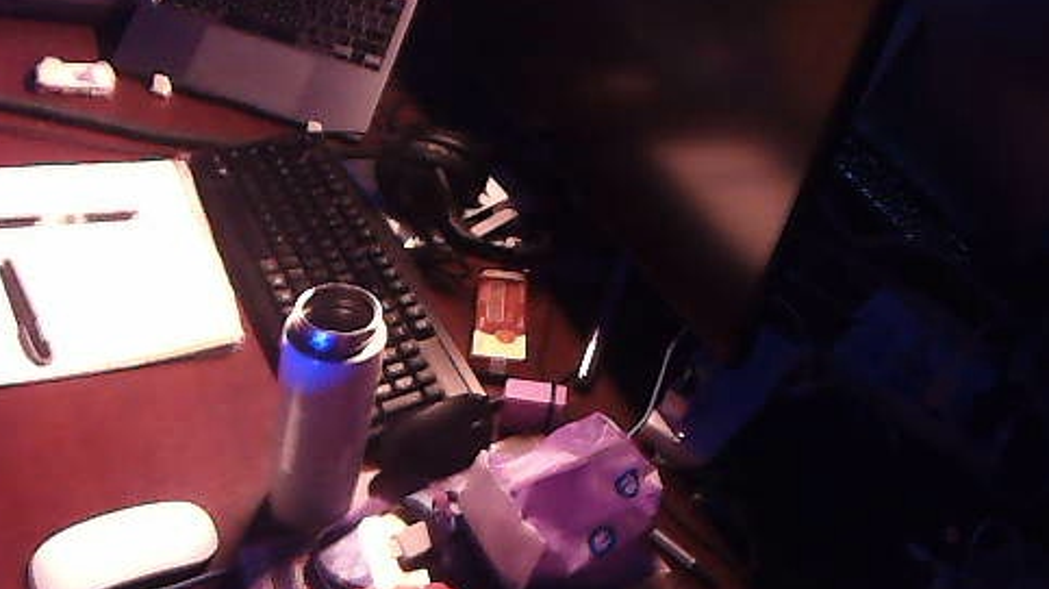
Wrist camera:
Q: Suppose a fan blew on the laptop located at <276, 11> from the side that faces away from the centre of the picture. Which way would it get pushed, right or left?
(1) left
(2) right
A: 2
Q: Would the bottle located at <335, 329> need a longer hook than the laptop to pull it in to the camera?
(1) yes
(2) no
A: 2
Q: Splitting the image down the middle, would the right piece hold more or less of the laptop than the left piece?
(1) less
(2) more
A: 1
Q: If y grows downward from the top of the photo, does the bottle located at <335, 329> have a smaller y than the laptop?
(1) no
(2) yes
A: 1
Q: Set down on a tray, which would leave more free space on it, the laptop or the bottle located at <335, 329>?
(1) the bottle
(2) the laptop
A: 1
